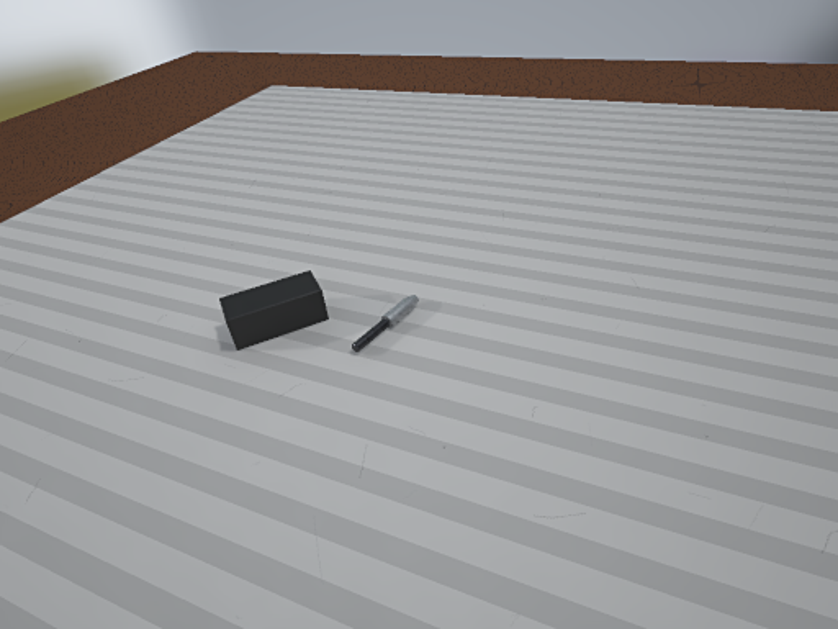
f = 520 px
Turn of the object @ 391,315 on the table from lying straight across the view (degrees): 52 degrees
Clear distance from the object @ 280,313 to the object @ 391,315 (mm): 34 mm
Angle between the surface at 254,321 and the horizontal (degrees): 89 degrees
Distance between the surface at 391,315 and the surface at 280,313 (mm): 70 mm
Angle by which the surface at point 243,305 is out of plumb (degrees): 89 degrees
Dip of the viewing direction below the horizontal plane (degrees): 39 degrees
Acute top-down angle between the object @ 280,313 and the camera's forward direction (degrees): 68 degrees
